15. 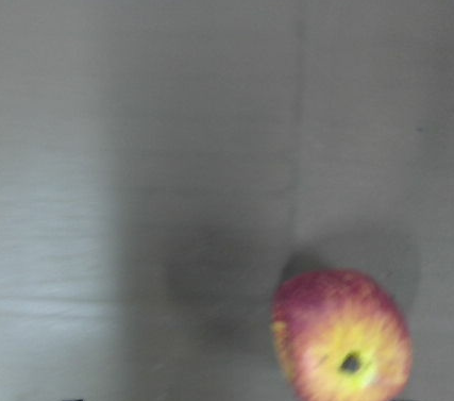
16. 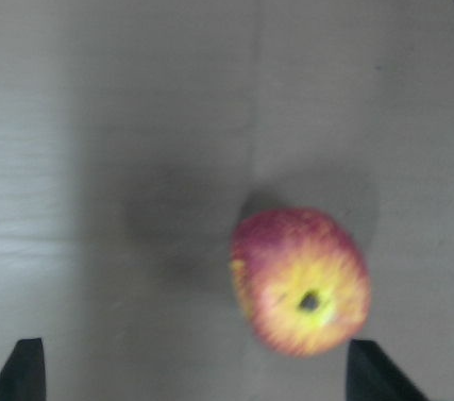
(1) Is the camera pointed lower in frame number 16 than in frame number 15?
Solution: yes
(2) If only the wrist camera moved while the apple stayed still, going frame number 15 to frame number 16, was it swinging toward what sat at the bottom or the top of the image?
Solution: the bottom
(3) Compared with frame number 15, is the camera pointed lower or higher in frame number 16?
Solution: lower
